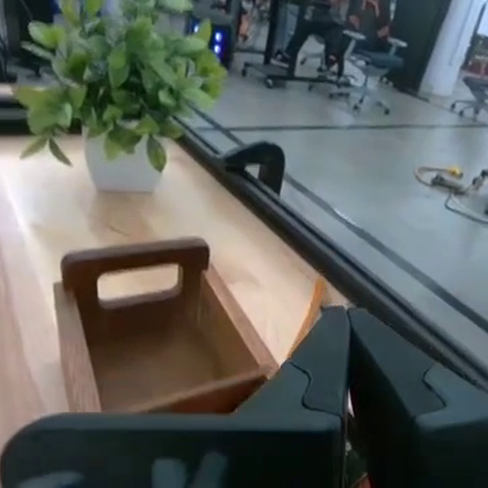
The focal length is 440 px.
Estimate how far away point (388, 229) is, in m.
2.39
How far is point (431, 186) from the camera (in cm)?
306.9
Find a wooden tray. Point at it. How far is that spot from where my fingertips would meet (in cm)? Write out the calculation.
Where the fingertips would meet: pixel (346, 321), depth ≈ 10.9 cm
Wooden tray: pixel (164, 353), depth ≈ 23.6 cm
Ahead = object depth - fingertip depth = 23.6 - 10.9 = 12.7 cm
Right of the fingertips ≈ -8.5 cm
Down from the fingertips ≈ 3.9 cm
Total distance = sqrt(ahead^2 + right^2 + down^2) = sqrt(12.7^2 + (-8.5)^2 + 3.9^2) = 15.8 cm
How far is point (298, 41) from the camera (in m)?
4.44
